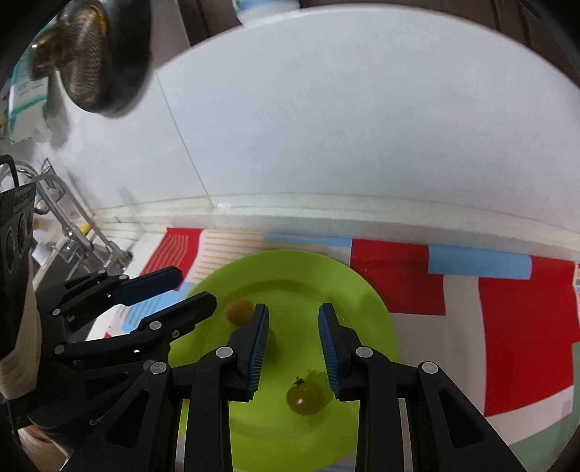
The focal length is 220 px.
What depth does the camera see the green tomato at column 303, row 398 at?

~13.3 cm

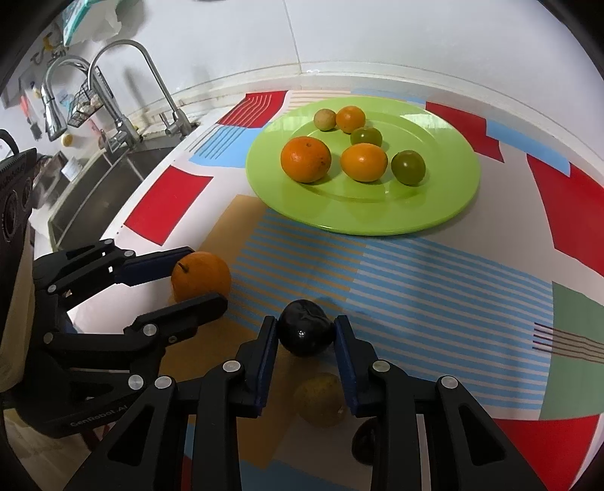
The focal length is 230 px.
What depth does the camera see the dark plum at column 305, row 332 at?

~10.5 cm

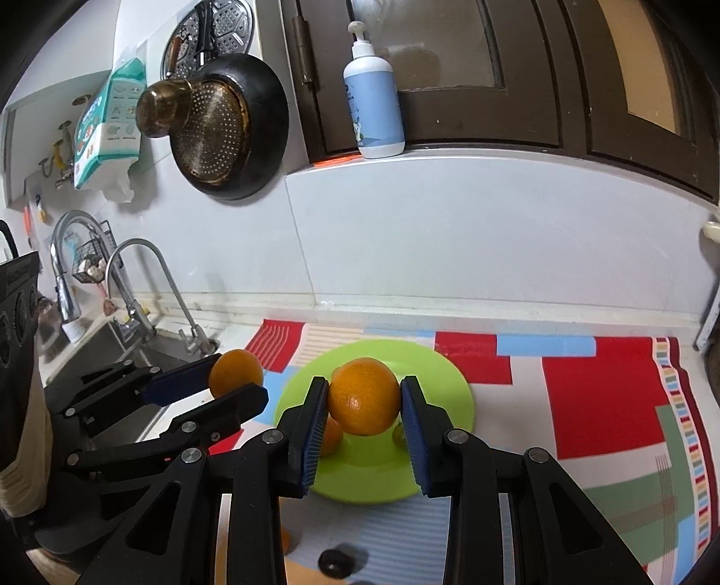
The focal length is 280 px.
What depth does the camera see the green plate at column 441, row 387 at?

~29.7 cm

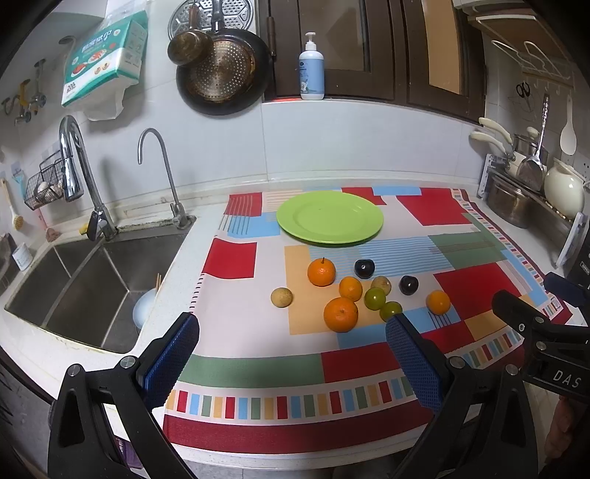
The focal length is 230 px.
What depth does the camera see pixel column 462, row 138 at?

~48.5 cm

